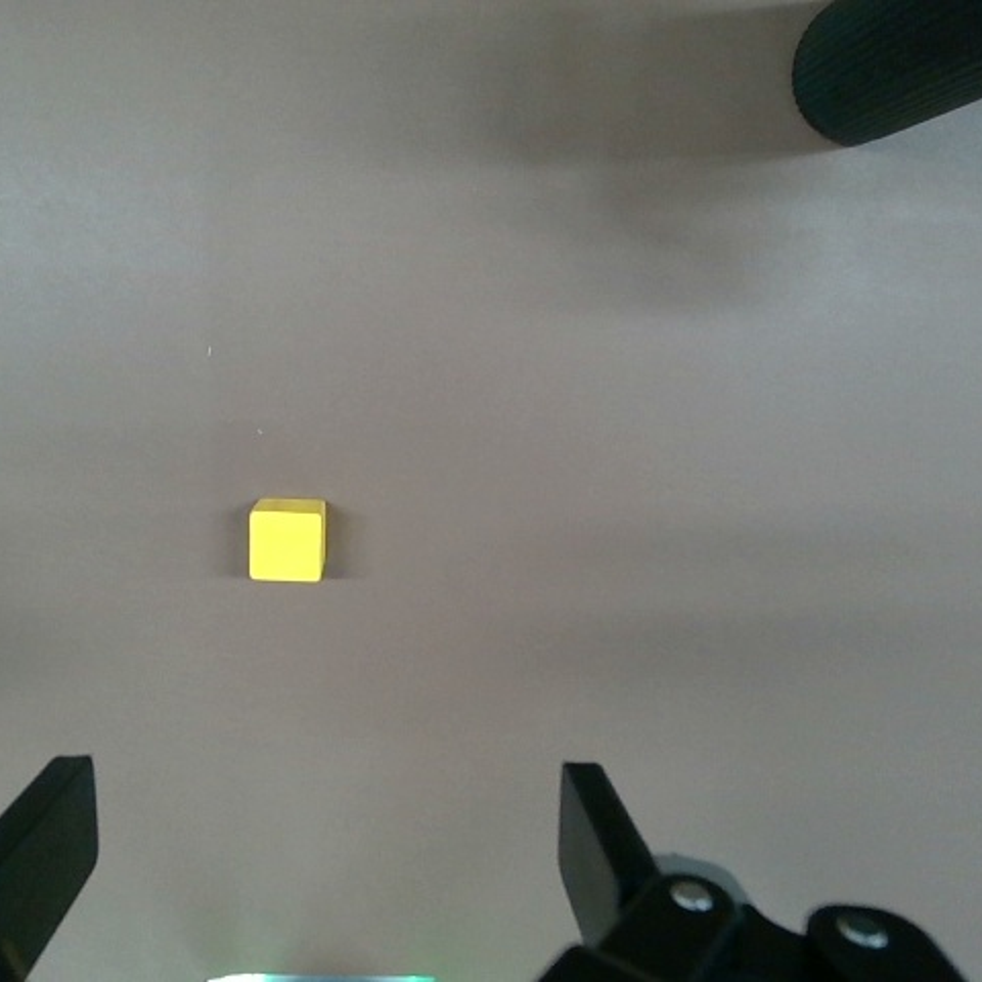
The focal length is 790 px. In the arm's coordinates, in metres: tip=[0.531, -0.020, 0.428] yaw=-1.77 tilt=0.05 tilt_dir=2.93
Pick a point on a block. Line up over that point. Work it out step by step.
Block: pixel (287, 541)
Spot straight below the gripper: (367, 479)
Error right in the picture ≈ -0.055 m
Error up in the picture ≈ -0.036 m
Picture right, in the arm's axes = (cos(yaw), sin(yaw)) = (cos(-1.77), sin(-1.77)) = (-0.198, -0.980)
Picture up, in the arm's axes = (-sin(yaw), cos(yaw)) = (0.980, -0.198)
Move = error right × picture right + error up × picture up = -0.055 × (-0.198, -0.980) + (-0.036) × (0.980, -0.198) = (-0.024, 0.061) m
New position = tip + move = (0.531, -0.020) + (-0.024, 0.061) = (0.507, 0.041) m
Length of the move = √((-0.024)² + 0.061²) = 0.066 m
Lined up already (within 0.02 m)? 0.066 ≥ 0.02, so no
